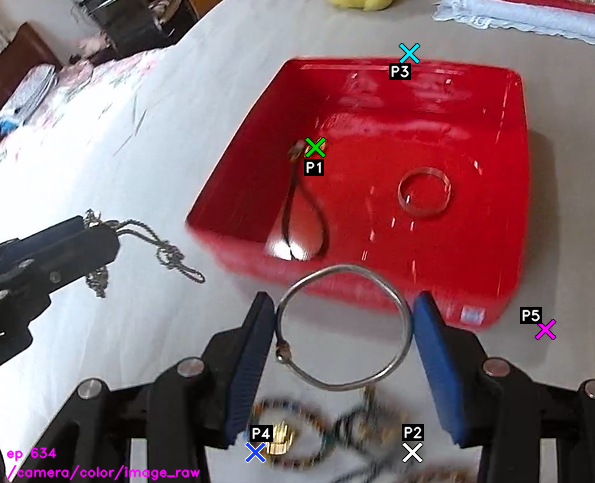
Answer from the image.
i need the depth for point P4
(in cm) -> 24.0
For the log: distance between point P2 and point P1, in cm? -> 30.2
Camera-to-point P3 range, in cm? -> 40.7
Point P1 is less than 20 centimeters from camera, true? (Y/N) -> N
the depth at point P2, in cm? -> 20.7
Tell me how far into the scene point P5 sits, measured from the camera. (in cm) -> 21.2
